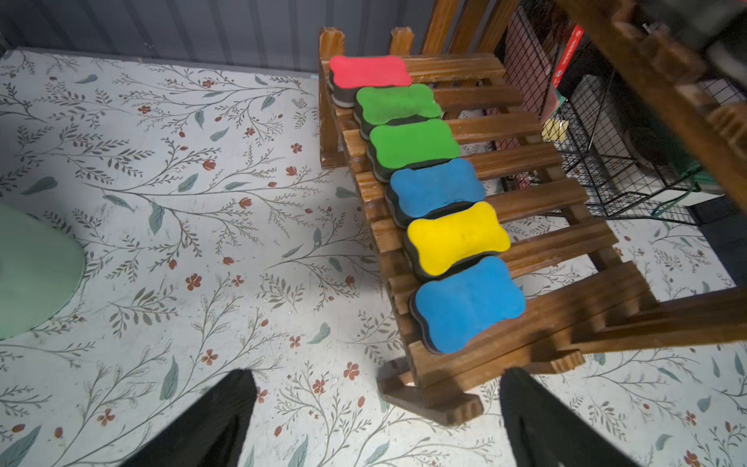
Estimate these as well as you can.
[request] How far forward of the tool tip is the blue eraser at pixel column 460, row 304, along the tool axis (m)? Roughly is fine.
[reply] Approximately 0.06 m.
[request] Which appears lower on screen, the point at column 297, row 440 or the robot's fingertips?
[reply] The point at column 297, row 440.
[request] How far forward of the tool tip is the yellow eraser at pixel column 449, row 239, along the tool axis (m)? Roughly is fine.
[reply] Approximately 0.09 m.
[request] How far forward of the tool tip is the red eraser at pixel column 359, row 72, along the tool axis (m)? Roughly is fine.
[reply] Approximately 0.20 m.
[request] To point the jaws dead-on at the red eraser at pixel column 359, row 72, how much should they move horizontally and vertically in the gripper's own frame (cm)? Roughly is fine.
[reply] 1 cm left and 10 cm up.
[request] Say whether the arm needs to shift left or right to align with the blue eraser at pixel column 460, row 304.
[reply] Right.
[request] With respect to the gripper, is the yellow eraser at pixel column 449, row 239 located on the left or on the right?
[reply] Right.
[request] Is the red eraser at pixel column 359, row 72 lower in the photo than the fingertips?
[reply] No.
